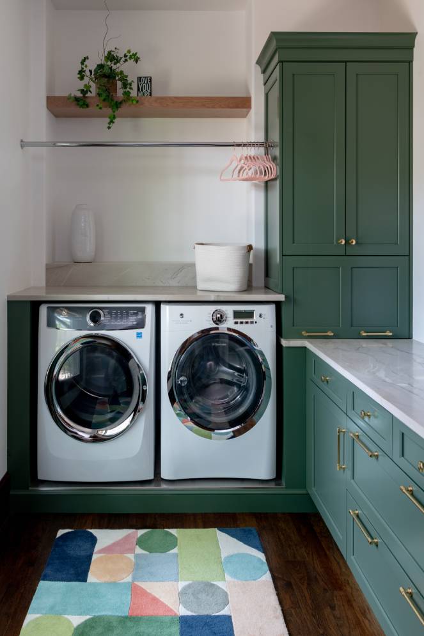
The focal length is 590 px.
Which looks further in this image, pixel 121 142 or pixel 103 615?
pixel 121 142

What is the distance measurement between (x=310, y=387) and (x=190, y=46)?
7.25 ft

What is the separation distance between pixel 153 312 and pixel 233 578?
4.09 feet

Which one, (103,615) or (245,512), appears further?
(245,512)

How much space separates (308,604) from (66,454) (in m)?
1.35

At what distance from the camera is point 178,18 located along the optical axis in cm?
356

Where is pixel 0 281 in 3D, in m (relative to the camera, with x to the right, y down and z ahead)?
(-0.99, -0.17, 2.76)

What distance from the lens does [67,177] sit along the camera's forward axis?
3.57 metres

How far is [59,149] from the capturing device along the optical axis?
355 centimetres

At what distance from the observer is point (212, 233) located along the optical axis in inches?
143

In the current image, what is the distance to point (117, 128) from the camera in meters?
3.56

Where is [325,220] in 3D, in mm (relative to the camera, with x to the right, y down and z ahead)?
(545, -468, 2836)

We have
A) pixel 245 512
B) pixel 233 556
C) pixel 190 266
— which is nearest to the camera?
pixel 233 556

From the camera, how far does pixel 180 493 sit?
2889 millimetres

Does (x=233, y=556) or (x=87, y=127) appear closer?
(x=233, y=556)

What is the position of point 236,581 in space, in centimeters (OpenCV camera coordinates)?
(10, 101, 227)

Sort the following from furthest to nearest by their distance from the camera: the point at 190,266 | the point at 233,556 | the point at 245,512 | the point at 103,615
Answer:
the point at 190,266 → the point at 245,512 → the point at 233,556 → the point at 103,615

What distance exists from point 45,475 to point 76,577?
0.73 meters

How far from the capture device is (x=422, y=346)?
2645mm

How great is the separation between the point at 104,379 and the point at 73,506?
2.11ft

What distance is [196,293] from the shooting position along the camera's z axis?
2.96m

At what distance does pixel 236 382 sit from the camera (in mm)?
2891

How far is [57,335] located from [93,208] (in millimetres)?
1069
